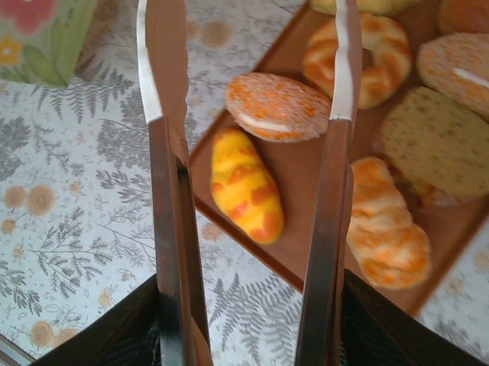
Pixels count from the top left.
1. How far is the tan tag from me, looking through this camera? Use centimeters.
no tan tag visible
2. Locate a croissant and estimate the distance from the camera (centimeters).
[386, 229], 23.9 centimetres
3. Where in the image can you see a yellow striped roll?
[246, 185]
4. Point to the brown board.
[306, 180]
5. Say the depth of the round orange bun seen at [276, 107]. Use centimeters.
27.0 centimetres
